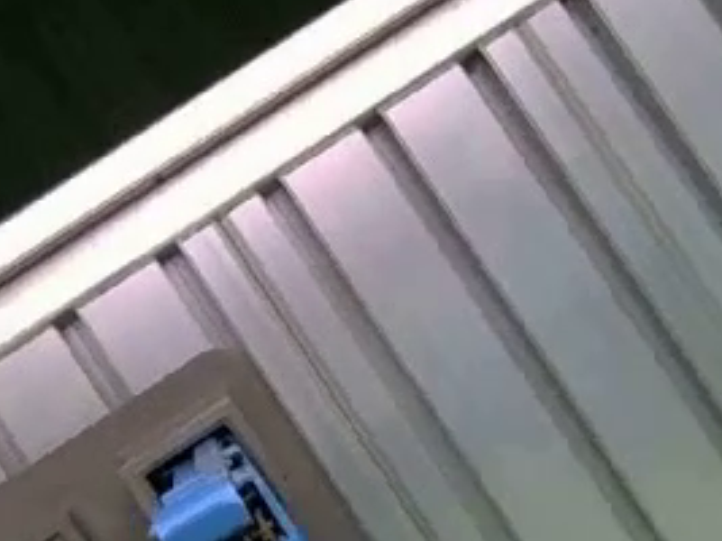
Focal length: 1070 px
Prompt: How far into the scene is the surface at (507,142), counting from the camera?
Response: 36.4cm

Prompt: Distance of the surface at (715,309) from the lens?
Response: 37.1cm

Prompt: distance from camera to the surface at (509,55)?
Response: 36.6cm

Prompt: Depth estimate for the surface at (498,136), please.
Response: 36.3cm

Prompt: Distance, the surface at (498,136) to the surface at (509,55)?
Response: 2.7cm

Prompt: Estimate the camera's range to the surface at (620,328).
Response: 36.6cm

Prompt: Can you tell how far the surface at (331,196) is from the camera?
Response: 35.4cm

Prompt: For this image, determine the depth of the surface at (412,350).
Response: 35.5cm

